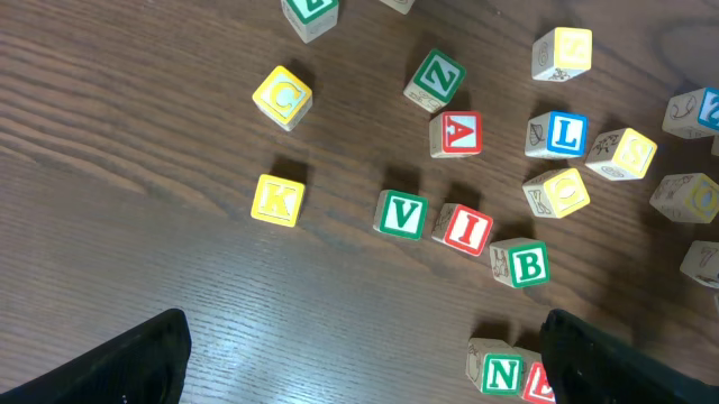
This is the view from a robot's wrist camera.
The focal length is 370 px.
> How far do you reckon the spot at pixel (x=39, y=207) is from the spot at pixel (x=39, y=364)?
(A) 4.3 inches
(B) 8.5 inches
(A) 4.3 inches
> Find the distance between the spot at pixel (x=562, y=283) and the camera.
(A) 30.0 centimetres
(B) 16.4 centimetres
(A) 30.0 centimetres
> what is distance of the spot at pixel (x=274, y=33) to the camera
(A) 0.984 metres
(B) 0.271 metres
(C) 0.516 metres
(B) 0.271 metres
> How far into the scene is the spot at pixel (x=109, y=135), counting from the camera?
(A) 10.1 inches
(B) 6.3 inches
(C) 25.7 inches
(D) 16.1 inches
(A) 10.1 inches
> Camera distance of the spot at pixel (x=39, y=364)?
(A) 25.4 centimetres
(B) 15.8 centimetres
(A) 25.4 centimetres
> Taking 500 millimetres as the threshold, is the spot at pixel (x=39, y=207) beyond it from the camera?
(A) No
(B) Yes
(A) No
